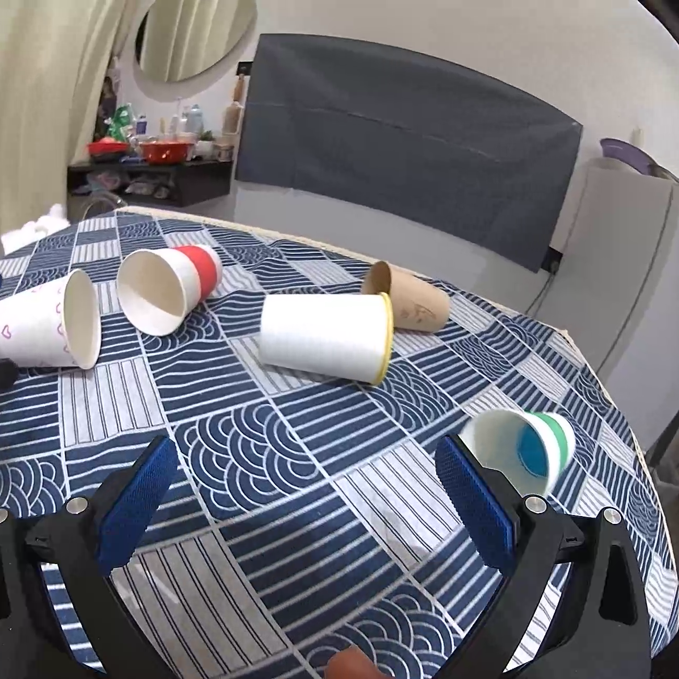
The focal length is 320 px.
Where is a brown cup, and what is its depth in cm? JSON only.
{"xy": [420, 305], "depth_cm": 31.1}
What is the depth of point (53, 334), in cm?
16.3
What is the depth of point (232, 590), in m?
0.117
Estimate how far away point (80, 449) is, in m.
0.154
